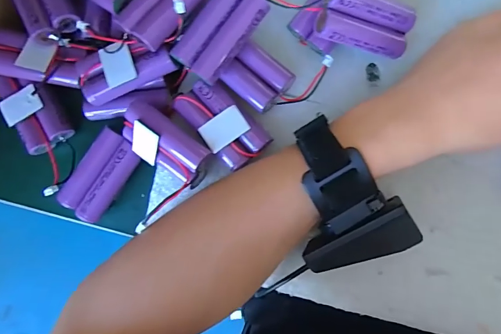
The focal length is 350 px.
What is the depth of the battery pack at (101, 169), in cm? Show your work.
Endpoints: (118, 124), (61, 205)
True size ≈ 7.3 cm
Size in pixels = √((118 − 61)² + (205 − 124)²) = 99 px
Depth = focal length × true size ÷ size in pixels = 350 × 7.3 ÷ 99 = 25.8 cm
